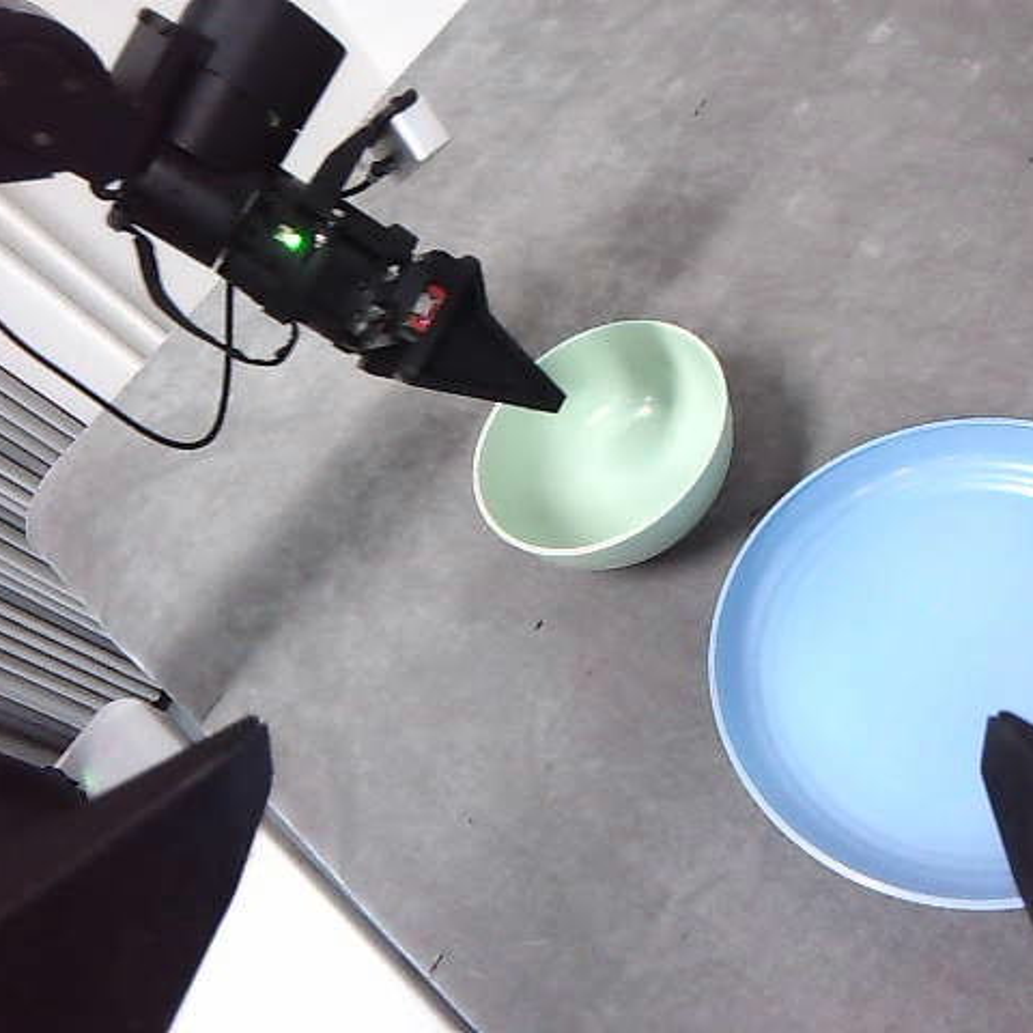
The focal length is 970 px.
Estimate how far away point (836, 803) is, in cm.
37.3
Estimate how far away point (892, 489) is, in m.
0.428
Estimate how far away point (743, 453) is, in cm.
48.5
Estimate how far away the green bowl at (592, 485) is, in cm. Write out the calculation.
True size: about 13.4 cm
Opposite edges: (519, 548), (705, 345)
Size in pixels = sqrt((705 - 519)^2 + (548 - 345)^2) = 275 px
Distance = focal length * true size / size in pixels = 970 * 13.4 / 275 = 47.3 cm
